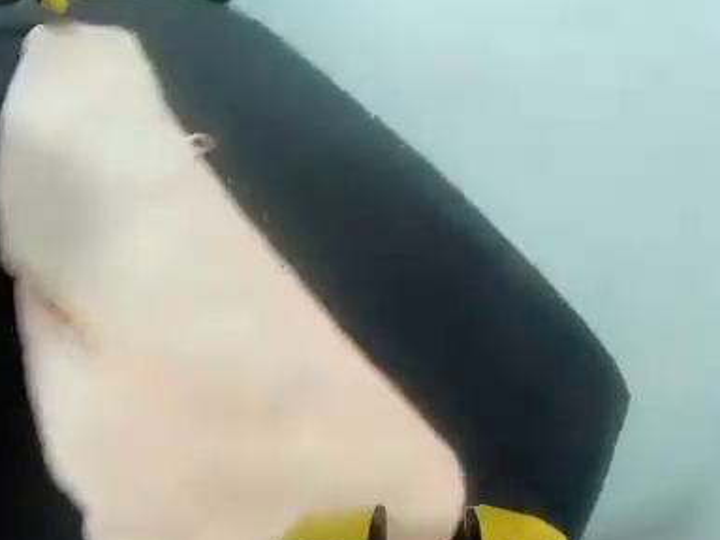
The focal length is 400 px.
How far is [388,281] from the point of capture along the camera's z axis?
0.304 metres

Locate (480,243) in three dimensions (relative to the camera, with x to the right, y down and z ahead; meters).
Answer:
(0.136, -0.032, 0.439)

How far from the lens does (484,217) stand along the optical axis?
503mm

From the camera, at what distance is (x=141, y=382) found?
6.22 inches

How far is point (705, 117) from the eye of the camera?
11.77 inches

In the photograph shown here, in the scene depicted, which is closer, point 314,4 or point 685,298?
point 685,298

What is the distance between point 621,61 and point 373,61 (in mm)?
419

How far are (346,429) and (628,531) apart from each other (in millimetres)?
550

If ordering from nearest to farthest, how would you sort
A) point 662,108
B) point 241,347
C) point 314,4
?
point 241,347 → point 662,108 → point 314,4

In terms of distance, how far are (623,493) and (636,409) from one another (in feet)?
0.479

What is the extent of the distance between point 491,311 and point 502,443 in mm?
138

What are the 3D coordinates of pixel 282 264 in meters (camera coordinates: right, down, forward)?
(-0.051, -0.004, 0.259)

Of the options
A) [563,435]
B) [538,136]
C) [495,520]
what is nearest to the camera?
[495,520]

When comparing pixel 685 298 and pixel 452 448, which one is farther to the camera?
pixel 685 298

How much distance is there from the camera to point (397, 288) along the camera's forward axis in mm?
303

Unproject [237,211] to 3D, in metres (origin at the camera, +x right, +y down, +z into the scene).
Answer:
(-0.088, -0.043, 0.273)

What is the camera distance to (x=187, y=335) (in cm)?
18.5

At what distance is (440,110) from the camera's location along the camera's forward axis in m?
0.567

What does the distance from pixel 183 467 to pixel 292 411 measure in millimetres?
62

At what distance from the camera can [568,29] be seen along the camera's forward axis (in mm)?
402

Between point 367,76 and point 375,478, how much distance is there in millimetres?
663

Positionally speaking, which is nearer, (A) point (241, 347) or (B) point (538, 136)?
(A) point (241, 347)

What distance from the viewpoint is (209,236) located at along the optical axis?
0.241 m
